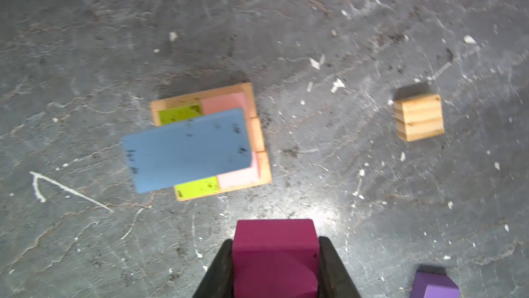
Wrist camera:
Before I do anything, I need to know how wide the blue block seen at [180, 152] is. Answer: 2.8 cm.
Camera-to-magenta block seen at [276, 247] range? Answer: 8.0 cm.
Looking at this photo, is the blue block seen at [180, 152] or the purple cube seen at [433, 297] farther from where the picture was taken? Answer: The purple cube.
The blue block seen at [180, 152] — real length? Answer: 6.0 cm.
